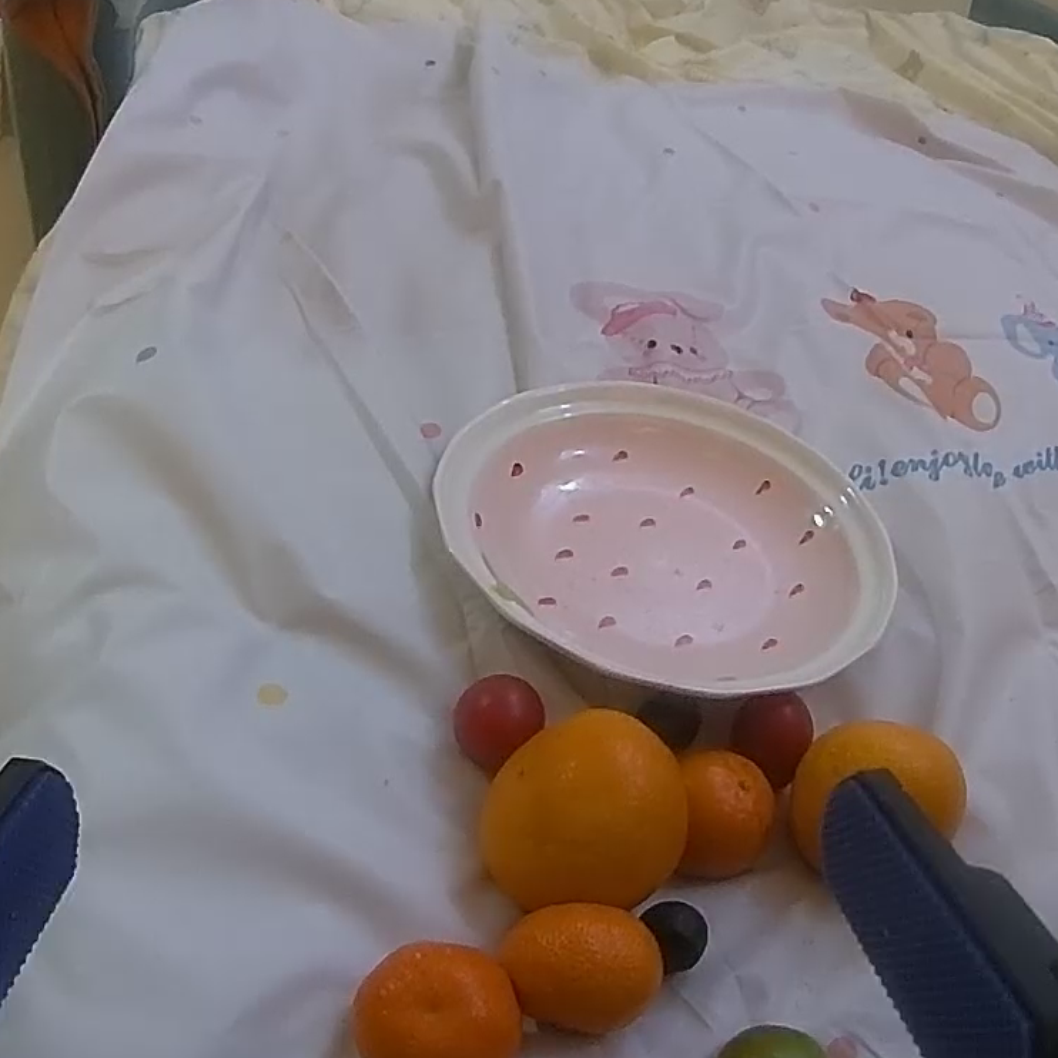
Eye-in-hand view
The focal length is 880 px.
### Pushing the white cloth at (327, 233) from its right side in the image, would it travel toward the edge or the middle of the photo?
The edge

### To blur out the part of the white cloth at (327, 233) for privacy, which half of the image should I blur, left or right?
Left

